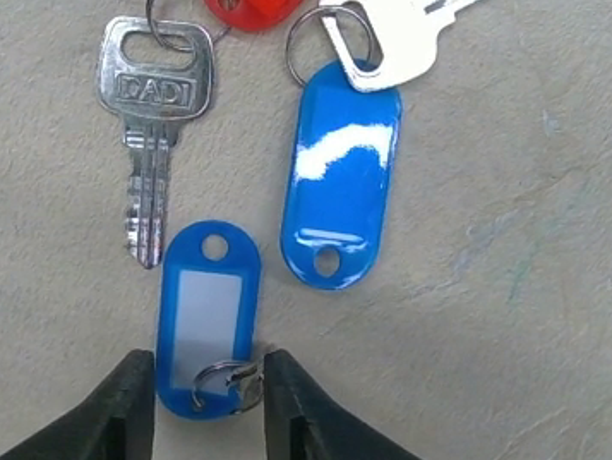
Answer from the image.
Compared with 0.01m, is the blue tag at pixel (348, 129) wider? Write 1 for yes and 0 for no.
1
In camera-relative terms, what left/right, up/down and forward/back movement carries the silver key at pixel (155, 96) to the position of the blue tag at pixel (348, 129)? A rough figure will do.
right: 0.04m / down: 0.01m / back: 0.00m
